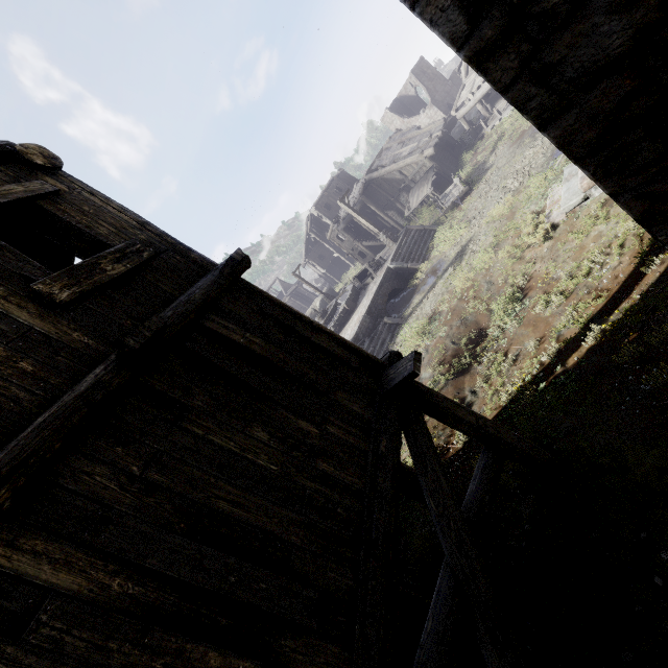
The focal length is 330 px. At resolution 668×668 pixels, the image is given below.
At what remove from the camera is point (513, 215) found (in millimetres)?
13648

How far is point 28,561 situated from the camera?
1926mm

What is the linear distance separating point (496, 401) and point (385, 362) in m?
5.26

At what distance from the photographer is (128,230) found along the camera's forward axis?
4.12 metres

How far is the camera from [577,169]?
429 inches

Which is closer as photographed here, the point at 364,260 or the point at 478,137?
the point at 478,137

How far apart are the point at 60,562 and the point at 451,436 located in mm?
9259

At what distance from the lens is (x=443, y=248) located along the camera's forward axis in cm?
1828

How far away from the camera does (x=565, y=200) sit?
1052 cm

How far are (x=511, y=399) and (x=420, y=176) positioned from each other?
79.4ft

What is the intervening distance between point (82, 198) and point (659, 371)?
8.85 meters

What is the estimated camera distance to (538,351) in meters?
8.72

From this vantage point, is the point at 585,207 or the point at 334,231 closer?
the point at 585,207

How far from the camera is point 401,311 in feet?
61.1

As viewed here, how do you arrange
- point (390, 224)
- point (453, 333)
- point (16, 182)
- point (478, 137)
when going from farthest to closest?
point (390, 224), point (478, 137), point (453, 333), point (16, 182)

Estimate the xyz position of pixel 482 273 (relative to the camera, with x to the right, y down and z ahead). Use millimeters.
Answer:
(5880, -2372, 13203)

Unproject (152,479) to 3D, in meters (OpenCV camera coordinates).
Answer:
(-1.37, 1.10, 2.52)

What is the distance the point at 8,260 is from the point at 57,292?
1.76 feet

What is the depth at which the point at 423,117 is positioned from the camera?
41844 millimetres

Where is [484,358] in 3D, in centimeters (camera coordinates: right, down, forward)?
(479, 78, 1061)

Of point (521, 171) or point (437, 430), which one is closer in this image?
point (437, 430)

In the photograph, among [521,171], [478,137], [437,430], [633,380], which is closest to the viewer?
[633,380]

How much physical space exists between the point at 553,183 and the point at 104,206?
1414 cm
